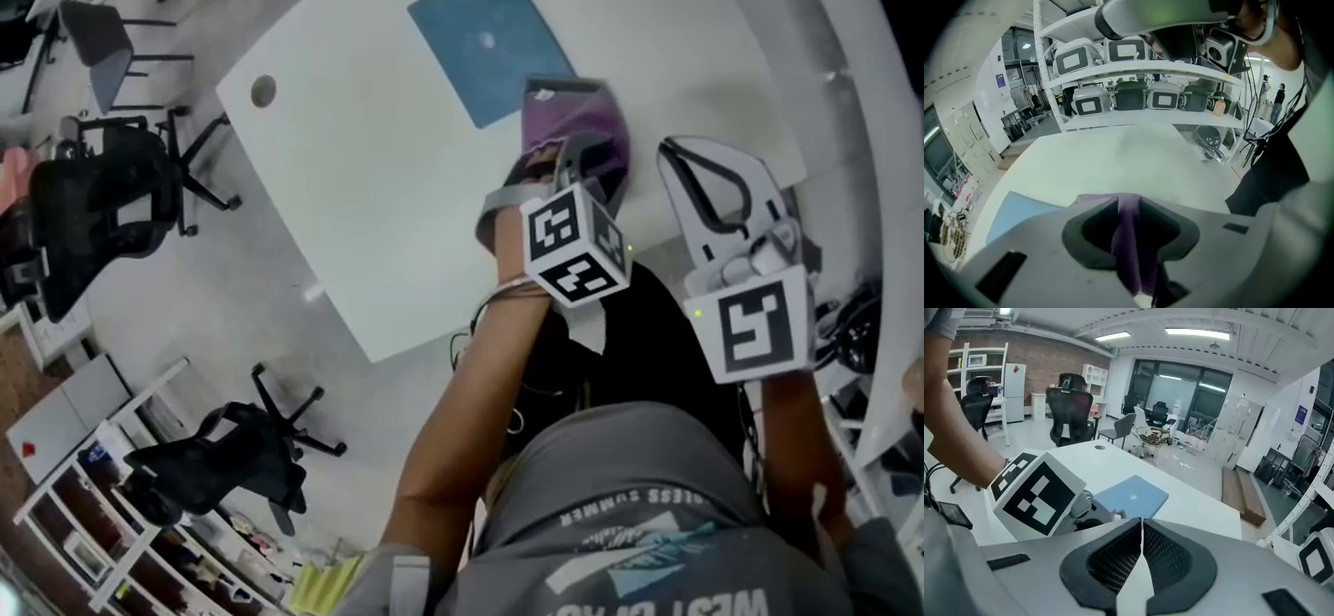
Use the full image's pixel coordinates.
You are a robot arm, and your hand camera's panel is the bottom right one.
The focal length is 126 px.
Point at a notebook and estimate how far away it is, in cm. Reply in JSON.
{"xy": [1134, 497], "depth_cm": 37.8}
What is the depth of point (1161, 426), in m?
3.818
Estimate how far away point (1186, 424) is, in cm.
394.1
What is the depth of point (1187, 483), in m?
2.047
